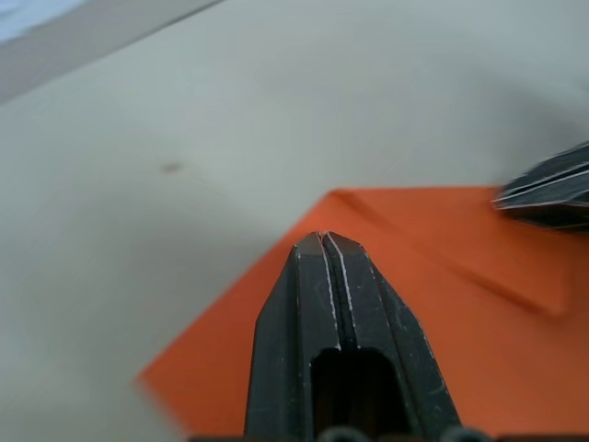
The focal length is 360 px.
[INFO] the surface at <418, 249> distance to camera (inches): 4.2
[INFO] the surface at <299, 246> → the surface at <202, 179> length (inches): 1.9
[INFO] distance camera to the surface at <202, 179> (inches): 4.5
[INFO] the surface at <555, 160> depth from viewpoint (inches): 4.4
